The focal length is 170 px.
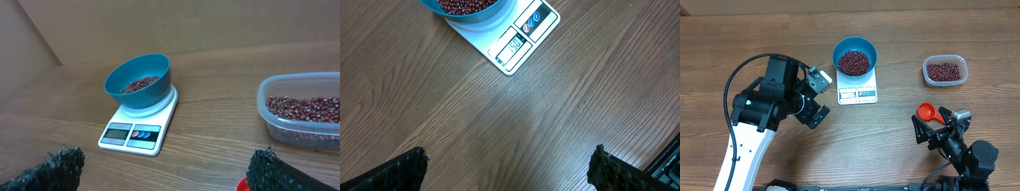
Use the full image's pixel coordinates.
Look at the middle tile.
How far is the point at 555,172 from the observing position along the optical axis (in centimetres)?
32.6

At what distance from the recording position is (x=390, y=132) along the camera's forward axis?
1.124 ft

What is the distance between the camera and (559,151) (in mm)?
327

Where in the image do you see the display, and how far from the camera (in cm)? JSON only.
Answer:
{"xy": [515, 45], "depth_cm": 32.2}

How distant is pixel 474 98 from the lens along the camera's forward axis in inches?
13.33

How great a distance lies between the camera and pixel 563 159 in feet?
1.070

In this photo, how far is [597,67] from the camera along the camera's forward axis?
0.331 metres

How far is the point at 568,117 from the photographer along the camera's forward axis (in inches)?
12.97

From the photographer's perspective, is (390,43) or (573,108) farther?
(390,43)

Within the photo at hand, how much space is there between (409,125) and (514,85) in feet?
0.733

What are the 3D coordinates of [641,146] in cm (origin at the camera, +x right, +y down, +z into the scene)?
(24.6, 9.5, 32.0)

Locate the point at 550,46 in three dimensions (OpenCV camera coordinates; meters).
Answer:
(0.077, -0.097, 0.337)

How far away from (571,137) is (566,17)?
0.235 metres

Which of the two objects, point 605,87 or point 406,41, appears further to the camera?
point 406,41

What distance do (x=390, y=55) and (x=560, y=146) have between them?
0.387 metres

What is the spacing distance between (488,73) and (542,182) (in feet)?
0.771

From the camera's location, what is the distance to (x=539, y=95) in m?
0.333
